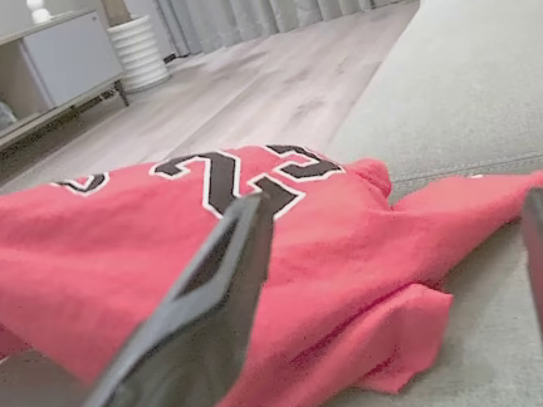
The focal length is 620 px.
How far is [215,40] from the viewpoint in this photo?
160.00 inches

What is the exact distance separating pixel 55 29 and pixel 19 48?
0.212 metres

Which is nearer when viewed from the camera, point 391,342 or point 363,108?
point 391,342

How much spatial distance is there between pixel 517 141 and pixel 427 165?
86mm

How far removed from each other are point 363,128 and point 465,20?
364 millimetres

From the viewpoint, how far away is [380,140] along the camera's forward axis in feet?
2.074

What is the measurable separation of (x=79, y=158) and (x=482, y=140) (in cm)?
216.7

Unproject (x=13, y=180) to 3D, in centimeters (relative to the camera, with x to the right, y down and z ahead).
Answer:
(-96.0, -9.5, 256.0)

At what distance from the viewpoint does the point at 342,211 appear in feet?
1.003

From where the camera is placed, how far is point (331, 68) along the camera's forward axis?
2.559 meters

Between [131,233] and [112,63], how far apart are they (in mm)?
2994

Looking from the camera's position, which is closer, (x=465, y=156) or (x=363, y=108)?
(x=465, y=156)

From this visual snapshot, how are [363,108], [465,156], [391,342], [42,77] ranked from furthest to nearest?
1. [42,77]
2. [363,108]
3. [465,156]
4. [391,342]

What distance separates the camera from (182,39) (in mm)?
4136

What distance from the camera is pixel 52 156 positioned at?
107.40 inches

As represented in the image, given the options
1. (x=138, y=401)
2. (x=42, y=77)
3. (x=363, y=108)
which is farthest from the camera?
(x=42, y=77)

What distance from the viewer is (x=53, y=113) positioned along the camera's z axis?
2805 millimetres

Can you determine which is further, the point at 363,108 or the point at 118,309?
the point at 363,108

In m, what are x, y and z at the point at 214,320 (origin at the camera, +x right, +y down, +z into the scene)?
(-0.007, 0.016, 0.087)

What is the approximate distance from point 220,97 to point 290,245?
2514 mm

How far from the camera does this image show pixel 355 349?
0.254m

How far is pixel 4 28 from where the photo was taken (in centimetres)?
304.1

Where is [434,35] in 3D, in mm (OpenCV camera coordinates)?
(244, -255, 900)
